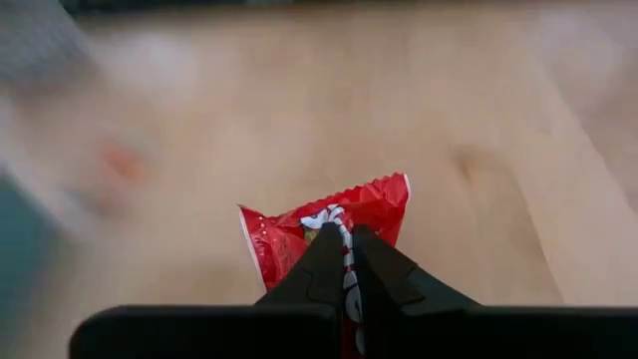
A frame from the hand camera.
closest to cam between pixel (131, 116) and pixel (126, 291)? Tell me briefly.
Checking pixel (131, 116) against pixel (126, 291), the one with less depth is pixel (126, 291).
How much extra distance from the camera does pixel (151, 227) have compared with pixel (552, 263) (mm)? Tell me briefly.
Seen from the camera, pixel (151, 227) lies further off than pixel (552, 263) by about 32 millimeters.
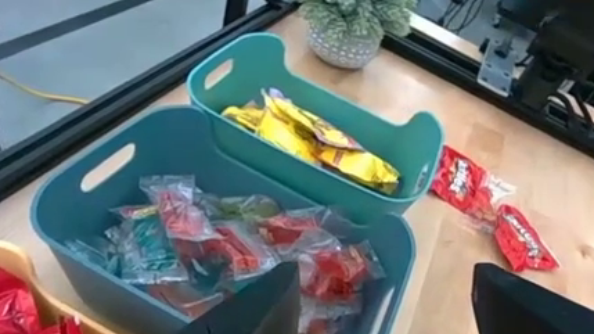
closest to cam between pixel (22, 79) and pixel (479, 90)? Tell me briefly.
Checking pixel (22, 79) against pixel (479, 90), the one with less depth is pixel (479, 90).
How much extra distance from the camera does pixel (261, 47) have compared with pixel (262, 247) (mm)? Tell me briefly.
Seen from the camera, pixel (261, 47) lies further off than pixel (262, 247) by about 135 millimeters.
